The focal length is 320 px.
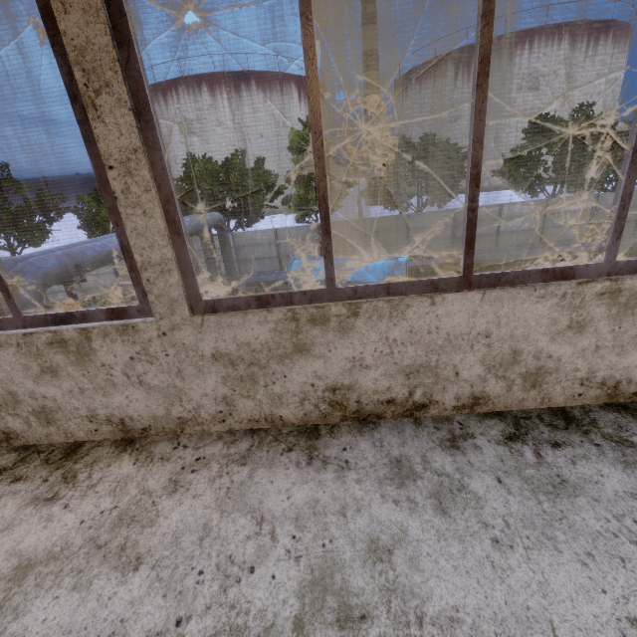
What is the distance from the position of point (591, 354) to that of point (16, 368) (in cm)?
336

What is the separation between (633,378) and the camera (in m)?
1.86

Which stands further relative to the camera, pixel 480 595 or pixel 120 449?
pixel 120 449

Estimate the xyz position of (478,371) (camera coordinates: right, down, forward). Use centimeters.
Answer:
(93, 31, 186)

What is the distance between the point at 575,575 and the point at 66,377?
2.64 metres

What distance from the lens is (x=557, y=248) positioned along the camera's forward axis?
60.3ft

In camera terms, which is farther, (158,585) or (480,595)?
(158,585)

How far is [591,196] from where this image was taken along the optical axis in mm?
19953

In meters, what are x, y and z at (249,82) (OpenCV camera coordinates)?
(-15.45, -52.79, 71.12)

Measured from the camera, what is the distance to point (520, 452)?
5.48 ft

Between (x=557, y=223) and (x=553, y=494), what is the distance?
24971 millimetres

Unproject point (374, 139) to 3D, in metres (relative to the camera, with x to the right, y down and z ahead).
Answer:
(12.49, -39.69, 70.75)

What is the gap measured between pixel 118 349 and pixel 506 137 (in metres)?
93.8

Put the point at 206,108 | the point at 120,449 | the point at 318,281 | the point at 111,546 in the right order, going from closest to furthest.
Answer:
the point at 111,546
the point at 120,449
the point at 318,281
the point at 206,108

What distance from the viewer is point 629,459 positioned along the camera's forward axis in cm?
157

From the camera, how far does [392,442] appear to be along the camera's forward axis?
71.8 inches

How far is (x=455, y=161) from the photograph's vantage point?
22.8m

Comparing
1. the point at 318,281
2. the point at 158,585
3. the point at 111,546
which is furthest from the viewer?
the point at 318,281

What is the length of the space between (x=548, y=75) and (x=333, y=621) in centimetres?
9767

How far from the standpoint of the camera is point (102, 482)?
1.78m

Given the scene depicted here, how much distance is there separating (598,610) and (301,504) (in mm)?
1123

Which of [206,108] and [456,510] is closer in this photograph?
[456,510]

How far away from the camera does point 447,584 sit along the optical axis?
1.17 metres
